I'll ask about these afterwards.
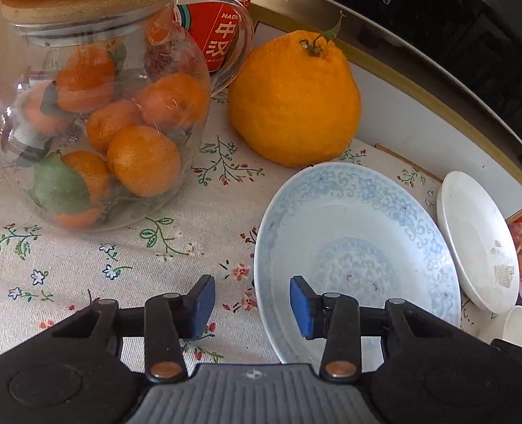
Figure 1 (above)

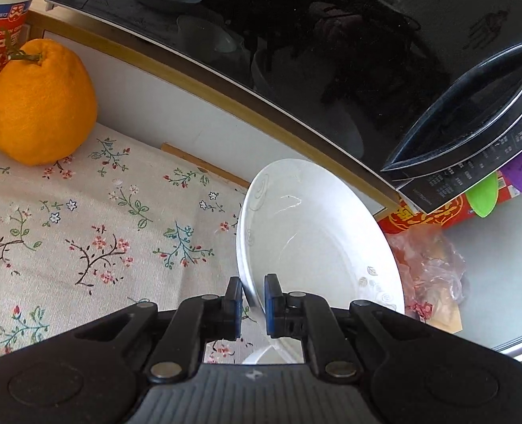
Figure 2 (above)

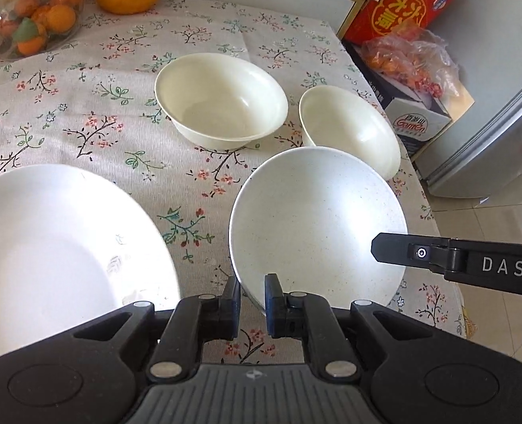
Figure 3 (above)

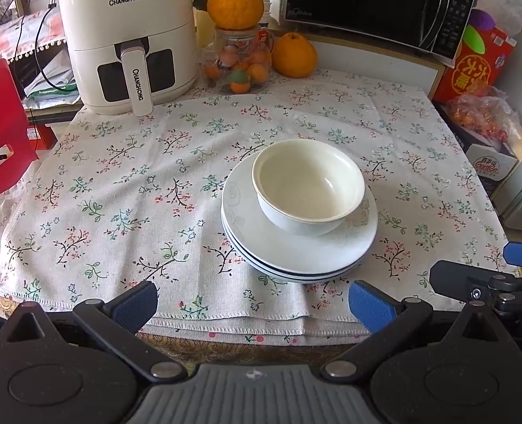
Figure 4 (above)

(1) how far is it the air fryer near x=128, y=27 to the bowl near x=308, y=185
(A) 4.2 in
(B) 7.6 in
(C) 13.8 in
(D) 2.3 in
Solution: (C) 13.8 in
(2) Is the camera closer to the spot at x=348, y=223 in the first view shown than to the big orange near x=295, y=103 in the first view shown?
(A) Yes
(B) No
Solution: (B) No
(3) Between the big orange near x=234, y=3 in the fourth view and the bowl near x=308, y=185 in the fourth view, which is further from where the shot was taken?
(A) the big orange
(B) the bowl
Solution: (A) the big orange
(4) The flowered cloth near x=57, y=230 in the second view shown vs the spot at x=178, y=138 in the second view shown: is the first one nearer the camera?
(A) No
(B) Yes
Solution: (B) Yes
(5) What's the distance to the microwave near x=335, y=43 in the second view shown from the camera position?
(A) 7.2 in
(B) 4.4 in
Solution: (A) 7.2 in
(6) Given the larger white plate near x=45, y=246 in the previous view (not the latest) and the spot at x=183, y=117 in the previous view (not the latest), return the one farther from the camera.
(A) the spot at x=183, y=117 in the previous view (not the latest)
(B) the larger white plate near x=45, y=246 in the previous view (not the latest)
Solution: (A) the spot at x=183, y=117 in the previous view (not the latest)
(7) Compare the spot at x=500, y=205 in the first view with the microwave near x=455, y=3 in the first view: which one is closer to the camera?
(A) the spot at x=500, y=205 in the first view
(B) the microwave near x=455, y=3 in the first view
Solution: (B) the microwave near x=455, y=3 in the first view
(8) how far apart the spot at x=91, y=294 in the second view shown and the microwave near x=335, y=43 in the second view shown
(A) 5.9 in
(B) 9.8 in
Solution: (B) 9.8 in
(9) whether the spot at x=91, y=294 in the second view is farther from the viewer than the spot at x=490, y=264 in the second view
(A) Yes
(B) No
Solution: (B) No
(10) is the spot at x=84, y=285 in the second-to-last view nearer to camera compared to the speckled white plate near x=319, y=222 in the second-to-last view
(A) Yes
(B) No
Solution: (A) Yes
